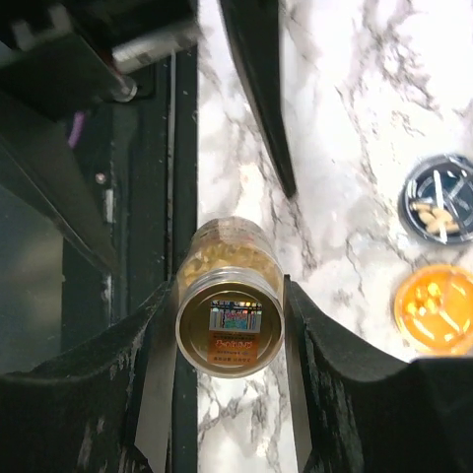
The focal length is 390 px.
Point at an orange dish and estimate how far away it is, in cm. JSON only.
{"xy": [444, 307], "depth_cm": 32.2}
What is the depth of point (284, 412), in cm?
35.7
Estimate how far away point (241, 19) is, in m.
0.126
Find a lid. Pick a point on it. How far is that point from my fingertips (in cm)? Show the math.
Where the fingertips would meet: pixel (233, 289), depth ≈ 14.9 cm
Lid: pixel (450, 196), depth ≈ 32.1 cm
Forward = object depth - fingertip depth = 32.1 - 14.9 = 17.2 cm
Right of the fingertips ≈ 17.5 cm
Down from the fingertips ≈ -5.5 cm
Straight-line distance = √(forward² + right² + down²) = √(17.2² + 17.5² + (-5.5)²) = 25.1 cm
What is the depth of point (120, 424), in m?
0.068
